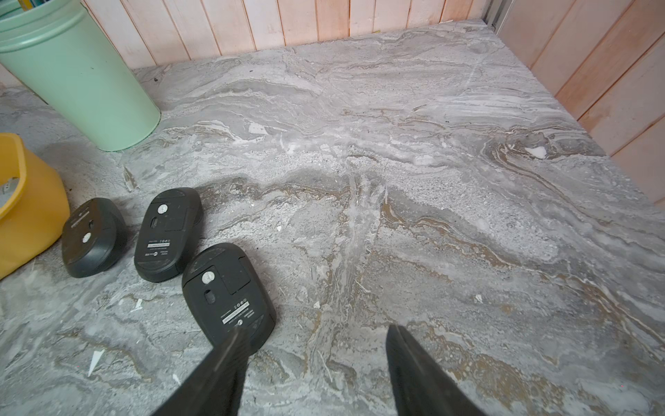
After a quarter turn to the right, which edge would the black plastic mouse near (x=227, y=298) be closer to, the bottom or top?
Top.
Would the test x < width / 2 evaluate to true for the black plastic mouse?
Yes.
